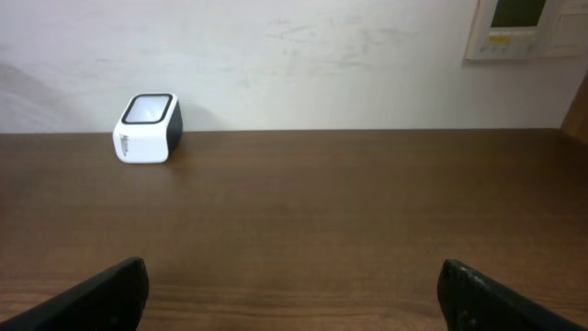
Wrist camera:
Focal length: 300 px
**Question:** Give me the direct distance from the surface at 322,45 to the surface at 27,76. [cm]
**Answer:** My estimate is 58.4 centimetres.

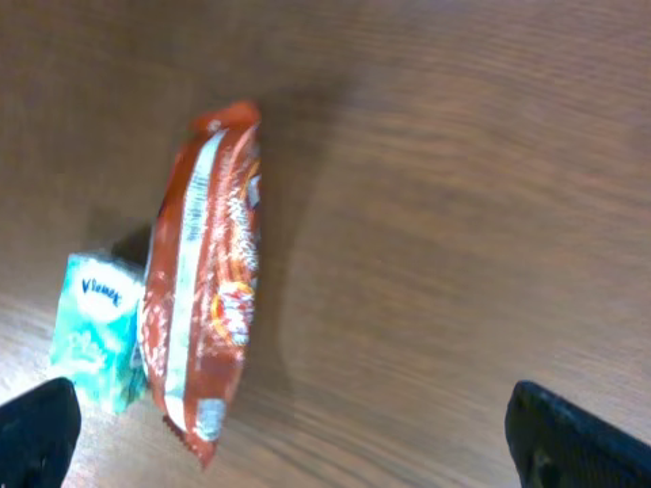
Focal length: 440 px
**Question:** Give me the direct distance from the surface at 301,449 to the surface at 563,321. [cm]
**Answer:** My estimate is 14.1 centimetres.

